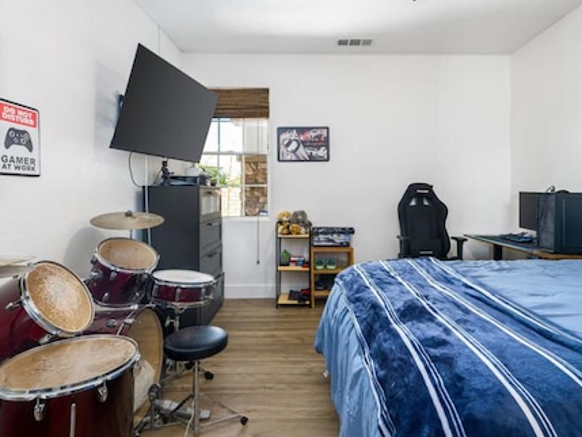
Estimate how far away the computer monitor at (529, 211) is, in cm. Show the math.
Edge pixels: (528, 191), (528, 229)
True size ≈ 37.3 cm
Apparent size = 229 - 191 = 38 px
Focal length ≈ 340 px
Distance = focal length × true size / apparent size = 340 × 37.3 / 38 = 333.7 cm
